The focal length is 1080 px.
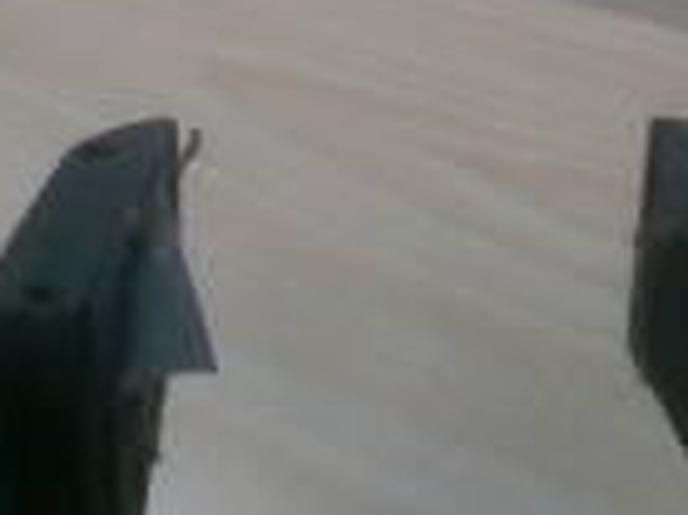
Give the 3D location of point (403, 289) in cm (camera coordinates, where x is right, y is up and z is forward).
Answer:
(0.9, -0.5, 16.6)

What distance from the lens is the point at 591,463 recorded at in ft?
0.482

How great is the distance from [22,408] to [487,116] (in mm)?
132

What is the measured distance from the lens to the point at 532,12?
20.9 centimetres

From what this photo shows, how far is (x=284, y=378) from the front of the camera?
0.156 metres

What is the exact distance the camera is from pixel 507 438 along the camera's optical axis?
14.9cm

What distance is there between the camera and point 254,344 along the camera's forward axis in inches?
6.27

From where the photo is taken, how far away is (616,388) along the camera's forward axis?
154 millimetres

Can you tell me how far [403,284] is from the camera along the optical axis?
166mm

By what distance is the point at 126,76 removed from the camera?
0.650 feet

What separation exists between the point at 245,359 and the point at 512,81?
0.076m

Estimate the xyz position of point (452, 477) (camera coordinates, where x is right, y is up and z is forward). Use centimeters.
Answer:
(1.4, -2.8, 14.6)

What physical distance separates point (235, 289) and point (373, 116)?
0.146ft

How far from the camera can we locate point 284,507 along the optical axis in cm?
14.3

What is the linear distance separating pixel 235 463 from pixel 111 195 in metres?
0.069

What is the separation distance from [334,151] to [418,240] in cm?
2.5

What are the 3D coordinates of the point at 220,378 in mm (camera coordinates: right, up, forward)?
(-18, -17, 156)

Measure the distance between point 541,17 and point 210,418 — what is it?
106 millimetres
